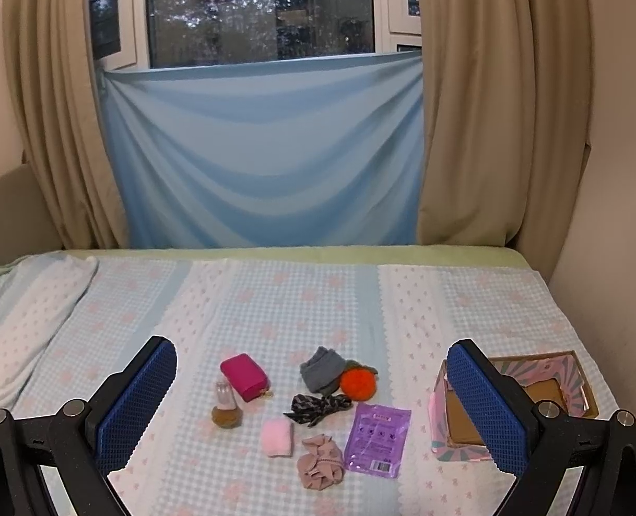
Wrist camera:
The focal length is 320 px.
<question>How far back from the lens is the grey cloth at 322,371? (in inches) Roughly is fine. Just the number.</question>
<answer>24</answer>
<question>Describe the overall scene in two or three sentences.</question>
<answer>A bed with a pale patterned cover stands in front of a window framed by beige curtains, with blue fabric hung across its lower part. Several small soft items and a packet lie on the bed, with an open box off to the right. Two gripper fingers with blue pads reach in from the bottom corners.</answer>
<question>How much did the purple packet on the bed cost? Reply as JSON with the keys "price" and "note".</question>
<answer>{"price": null, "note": "The photo doesn't show what the packet cost, so I can't tell."}</answer>
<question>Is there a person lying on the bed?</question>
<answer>No, nobody is there.</answer>
